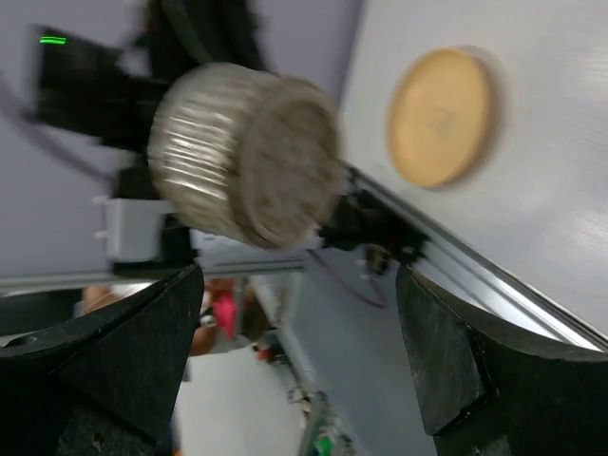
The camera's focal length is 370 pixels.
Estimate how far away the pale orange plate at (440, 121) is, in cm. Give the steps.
Real size: about 19.7 cm
Opposite edges: (439, 49), (439, 184)
Size in the image = 184 - 49 = 135 px
Distance from the camera = focal length * real size / size in the image = 370 * 19.7 / 135 = 54.0 cm
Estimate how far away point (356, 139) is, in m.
0.78
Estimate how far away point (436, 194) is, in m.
0.58
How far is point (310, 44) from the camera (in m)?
0.77
